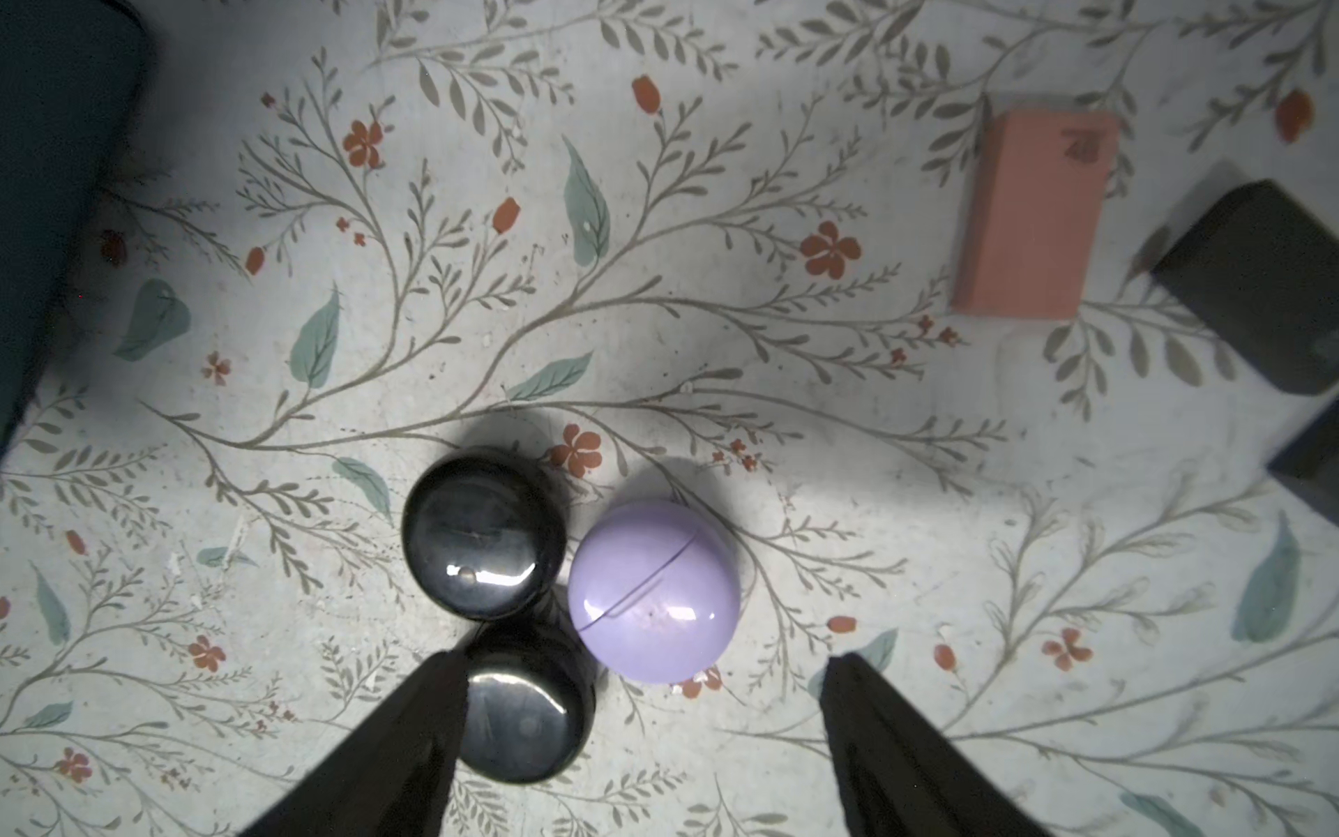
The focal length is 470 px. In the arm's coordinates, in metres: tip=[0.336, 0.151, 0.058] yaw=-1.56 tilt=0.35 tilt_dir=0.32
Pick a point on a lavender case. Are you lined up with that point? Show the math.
Lavender case: pixel (654, 590)
Spot straight below the gripper: (665, 597)
Error right in the picture ≈ -0.003 m
Error up in the picture ≈ 0.002 m
Picture right, in the arm's axes = (cos(yaw), sin(yaw)) = (cos(-1.56), sin(-1.56)) = (0.011, -1.000)
Picture up, in the arm's axes = (-sin(yaw), cos(yaw)) = (1.000, 0.011)
Move = error right × picture right + error up × picture up = -0.003 × (0.011, -1.000) + 0.002 × (1.000, 0.011) = (0.002, 0.003) m
Goal = tip + move = (0.336, 0.151) + (0.002, 0.003) = (0.338, 0.154) m
Length of the move = √(0.002² + 0.003²) = 0.004 m
Lined up (within 0.02 m)? 0.004 < 0.02, so yes
